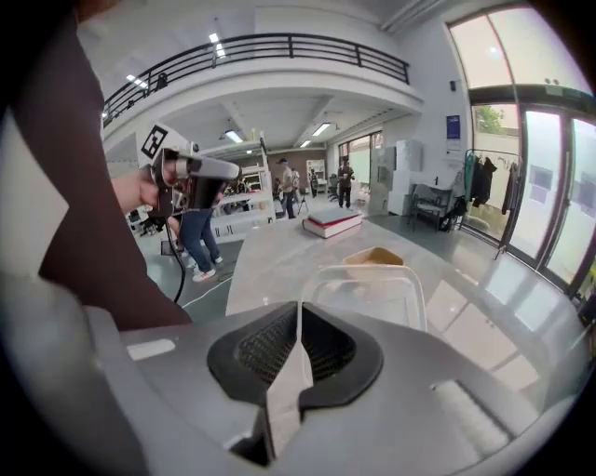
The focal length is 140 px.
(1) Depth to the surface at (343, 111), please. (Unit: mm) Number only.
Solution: 2817
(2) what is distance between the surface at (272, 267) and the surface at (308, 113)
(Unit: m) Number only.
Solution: 4.125
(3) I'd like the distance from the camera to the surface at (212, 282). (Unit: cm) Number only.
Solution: 141.3
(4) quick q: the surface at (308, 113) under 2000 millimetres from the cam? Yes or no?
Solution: No.
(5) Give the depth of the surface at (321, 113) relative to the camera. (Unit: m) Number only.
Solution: 2.708
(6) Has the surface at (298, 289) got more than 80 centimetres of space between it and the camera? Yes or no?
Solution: No.
